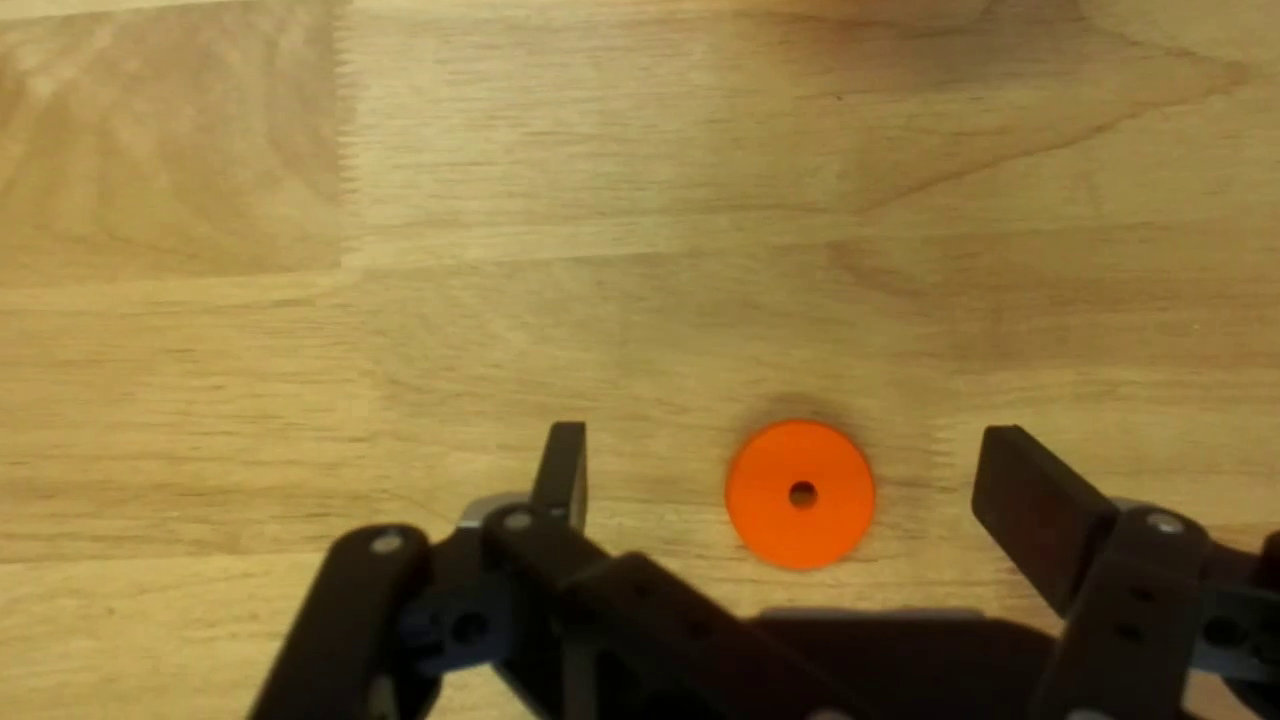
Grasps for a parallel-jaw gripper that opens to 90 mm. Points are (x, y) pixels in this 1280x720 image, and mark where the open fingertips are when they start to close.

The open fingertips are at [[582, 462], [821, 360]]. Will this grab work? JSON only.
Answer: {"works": false, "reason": "misses"}

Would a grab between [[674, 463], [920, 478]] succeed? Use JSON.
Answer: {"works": true}

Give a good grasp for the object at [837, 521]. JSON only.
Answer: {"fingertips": [[711, 566], [879, 412]]}

